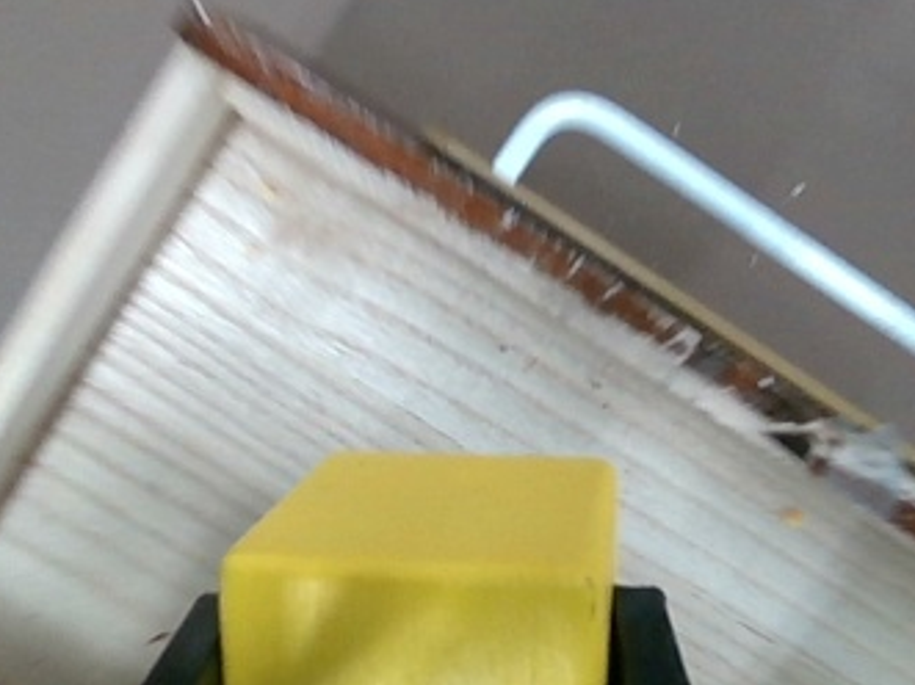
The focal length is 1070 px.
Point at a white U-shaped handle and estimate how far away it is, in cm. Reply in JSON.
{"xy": [800, 258], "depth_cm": 42.8}
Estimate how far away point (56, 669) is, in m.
0.341
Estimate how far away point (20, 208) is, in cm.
42.2
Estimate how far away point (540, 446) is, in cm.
33.2
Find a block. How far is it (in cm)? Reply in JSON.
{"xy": [416, 675], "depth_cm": 13.6}
